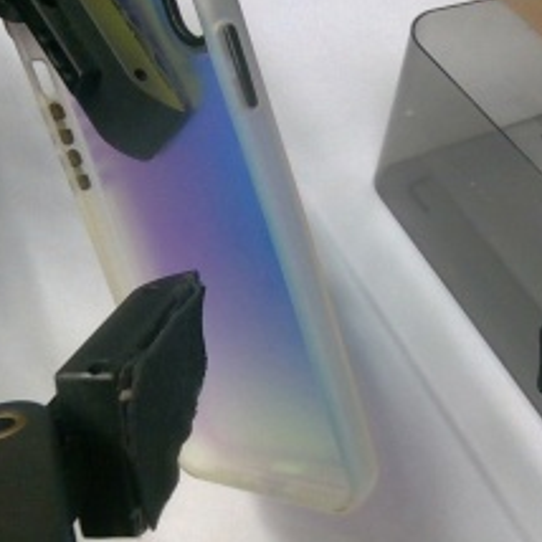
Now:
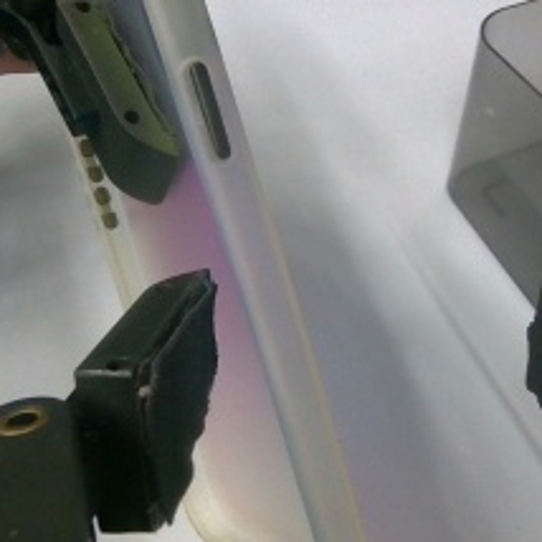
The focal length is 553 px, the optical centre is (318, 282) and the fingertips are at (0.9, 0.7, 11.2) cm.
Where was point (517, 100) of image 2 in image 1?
[446, 99]
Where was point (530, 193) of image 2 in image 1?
[454, 190]
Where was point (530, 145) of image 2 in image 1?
[453, 144]
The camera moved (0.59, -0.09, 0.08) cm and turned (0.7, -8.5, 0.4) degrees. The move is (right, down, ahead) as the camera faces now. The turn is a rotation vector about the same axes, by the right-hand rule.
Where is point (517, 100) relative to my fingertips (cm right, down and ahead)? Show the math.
Same point in image 1: (446, 99)
Lens distortion: small, but the parallax is too slight for a reliable depth
Depth by eye ≈ 22.7 cm
Right of the camera ≈ 8.3 cm
Down from the camera ≈ -7.6 cm
Offset = (right, down, depth) − fingertips = (8.3, -7.6, 22.7) − (0.9, 0.7, 11.2) = (7.4, -8.3, 11.5) cm
Between the fingers? no
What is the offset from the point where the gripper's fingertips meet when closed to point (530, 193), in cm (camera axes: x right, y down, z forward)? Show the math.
Same point in image 1: (454, 190)
Lens distortion: small, but the parallax is too slight for a reliable depth
Depth by eye ≈ 24.2 cm
Right of the camera = (x − centre x) × depth / focal length = (530 − 318) × 24.2 / 553 = 9.3 cm
Down from the camera = (y − centre y) × depth / focal length = (193 − 282) × 24.2 / 553 = -3.9 cm
Offset = (right, down, depth) − fingertips = (9.3, -3.9, 24.2) − (0.9, 0.7, 11.2) = (8.4, -4.6, 13.0) cm
Between the fingers? no
